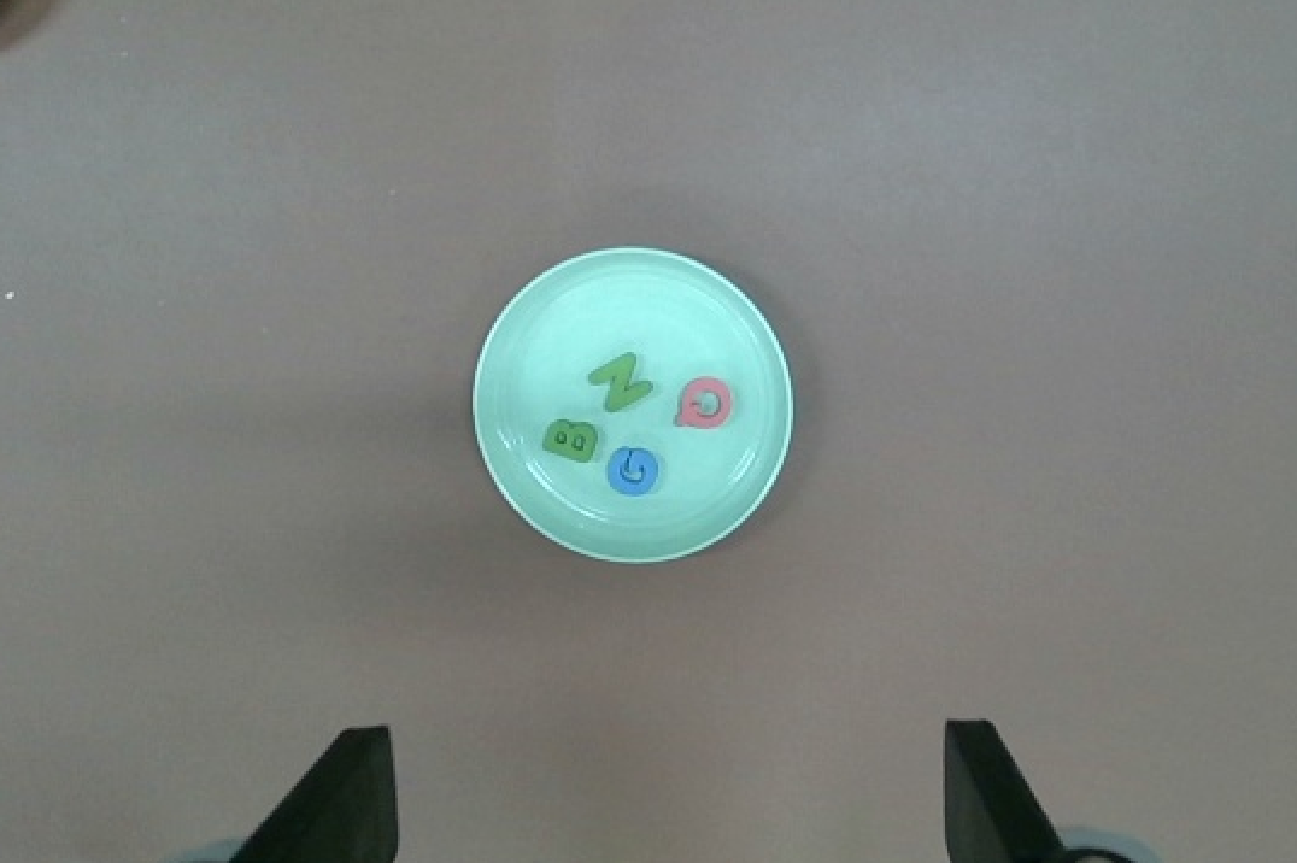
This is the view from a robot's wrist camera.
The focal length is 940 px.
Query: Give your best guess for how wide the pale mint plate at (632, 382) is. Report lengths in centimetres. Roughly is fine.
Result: 20 cm
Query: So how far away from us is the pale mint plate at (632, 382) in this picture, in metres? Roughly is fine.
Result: 0.60 m
